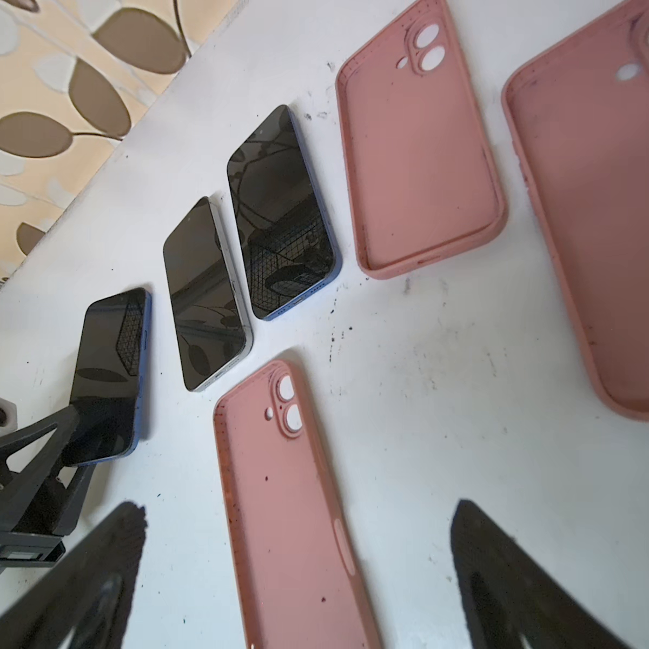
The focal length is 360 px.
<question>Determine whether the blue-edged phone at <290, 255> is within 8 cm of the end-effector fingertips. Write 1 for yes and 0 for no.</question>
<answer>0</answer>
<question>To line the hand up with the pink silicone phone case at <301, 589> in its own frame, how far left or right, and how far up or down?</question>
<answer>right by 0.5 cm, then down by 11.4 cm</answer>
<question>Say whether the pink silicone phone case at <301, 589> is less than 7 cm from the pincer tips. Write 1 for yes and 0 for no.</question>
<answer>0</answer>
